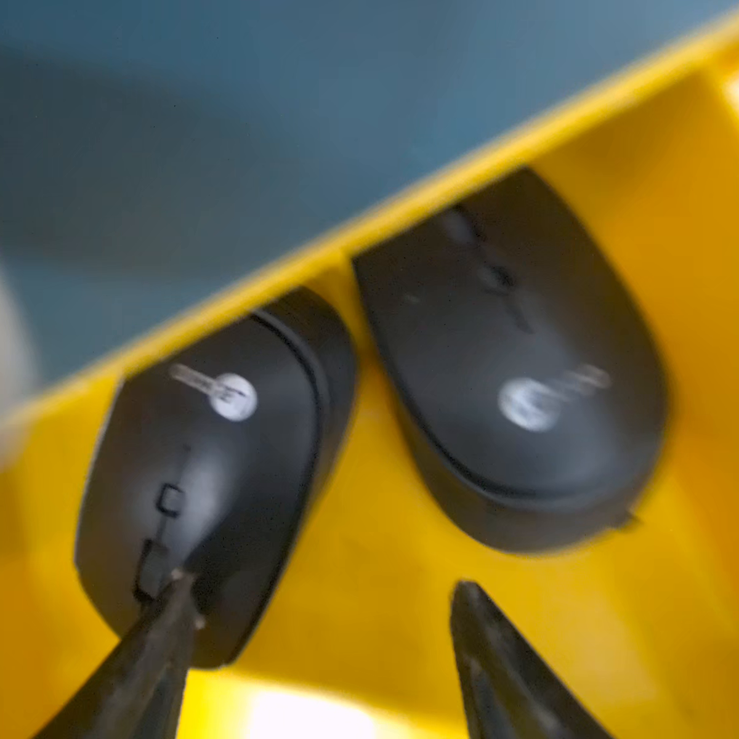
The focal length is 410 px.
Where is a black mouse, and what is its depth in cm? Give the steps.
Pixel: (225, 427)
Endpoints: (109, 412), (307, 507)
Apparent size = √((307 − 109)² + (507 − 412)²) = 220 px
Real size ≈ 5.5 cm
Distance = focal length × real size ÷ apparent size = 410 × 5.5 ÷ 220 = 10.2 cm
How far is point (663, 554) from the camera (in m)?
0.130
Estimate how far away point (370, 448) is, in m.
0.145
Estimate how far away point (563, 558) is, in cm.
13.2
